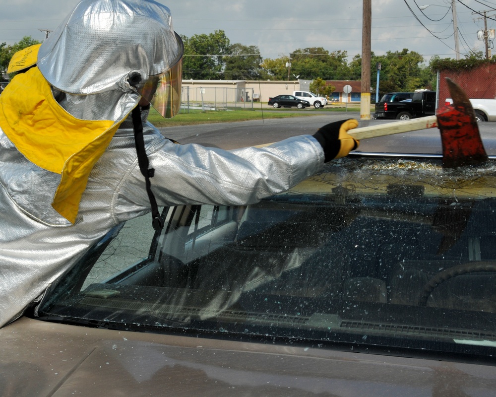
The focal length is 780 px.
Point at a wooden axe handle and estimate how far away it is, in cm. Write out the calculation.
Position in the image: (389, 127)
Edges: (256, 147), (436, 121)
Span in the image = √((436 - 256)² + (147 - 121)²) = 182 px
True span ≈ 61.8 cm
Depth = focal length × true span / span in the image = 780 × 61.8 / 182 = 264.9 cm
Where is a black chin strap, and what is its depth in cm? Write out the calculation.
Position in the image: (145, 166)
Edges: (134, 107), (158, 230)
Span in the image = √((158 - 134)² + (230 - 107)²) = 125 px
True span ≈ 37.5 cm
Depth = focal length × true span / span in the image = 780 × 37.5 / 125 = 234.0 cm
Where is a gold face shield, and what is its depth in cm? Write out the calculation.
Position in the image: (165, 87)
Edges: (157, 110), (182, 40)
Span in the image = √((182 - 157)² + (110 - 40)²) = 74 px
True span ≈ 24.0 cm
Depth = focal length × true span / span in the image = 780 × 24.0 / 74 = 253.0 cm
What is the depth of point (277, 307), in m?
2.32
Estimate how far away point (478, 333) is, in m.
2.16
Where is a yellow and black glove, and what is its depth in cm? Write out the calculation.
Position in the image: (337, 139)
Edges: (324, 151), (356, 120)
Span in the image = √((356 - 324)² + (151 - 120)²) = 45 px
True span ≈ 14.5 cm
Depth = focal length × true span / span in the image = 780 × 14.5 / 45 = 251.3 cm
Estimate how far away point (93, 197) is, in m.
2.39
